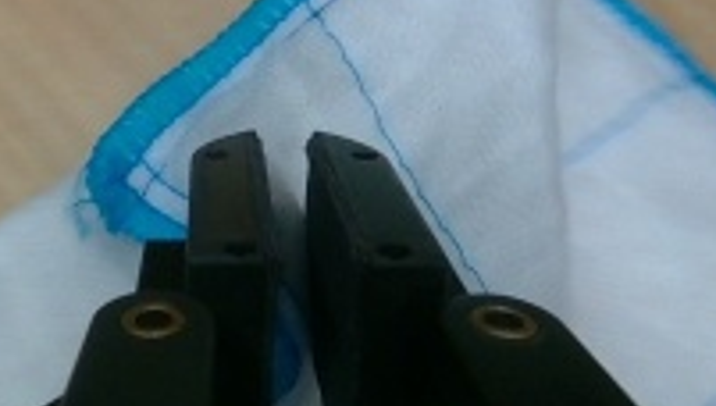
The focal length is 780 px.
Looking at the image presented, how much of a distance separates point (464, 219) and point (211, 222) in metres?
0.054

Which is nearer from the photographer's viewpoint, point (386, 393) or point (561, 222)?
point (386, 393)

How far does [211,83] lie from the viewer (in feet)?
0.426

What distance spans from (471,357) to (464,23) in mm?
79

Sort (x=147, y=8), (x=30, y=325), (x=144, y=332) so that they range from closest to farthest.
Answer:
(x=144, y=332), (x=30, y=325), (x=147, y=8)

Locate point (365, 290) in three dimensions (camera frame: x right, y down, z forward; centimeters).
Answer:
(0.0, 0.9, 7.8)

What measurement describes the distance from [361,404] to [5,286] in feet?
0.225

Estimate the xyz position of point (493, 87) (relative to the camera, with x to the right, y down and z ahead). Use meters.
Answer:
(0.022, -0.019, 0.134)

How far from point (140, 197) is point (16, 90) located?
43 mm

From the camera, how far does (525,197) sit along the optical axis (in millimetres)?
129

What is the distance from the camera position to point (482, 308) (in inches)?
3.09

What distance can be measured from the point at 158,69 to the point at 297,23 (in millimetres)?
31

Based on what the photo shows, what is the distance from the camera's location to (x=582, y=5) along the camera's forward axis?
0.174 m

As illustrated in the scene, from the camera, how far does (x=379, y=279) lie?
0.257 feet

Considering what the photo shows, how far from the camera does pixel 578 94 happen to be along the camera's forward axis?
0.161 m

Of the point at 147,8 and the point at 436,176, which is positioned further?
the point at 147,8

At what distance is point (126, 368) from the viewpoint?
0.064 metres

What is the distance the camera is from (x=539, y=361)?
7.2 cm

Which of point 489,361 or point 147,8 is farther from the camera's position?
point 147,8

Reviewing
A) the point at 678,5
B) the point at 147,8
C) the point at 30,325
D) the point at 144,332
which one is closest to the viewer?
the point at 144,332

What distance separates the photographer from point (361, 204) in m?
0.090

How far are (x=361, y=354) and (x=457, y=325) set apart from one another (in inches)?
0.41

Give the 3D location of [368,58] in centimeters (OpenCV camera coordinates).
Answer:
(0.1, -2.4, 13.3)
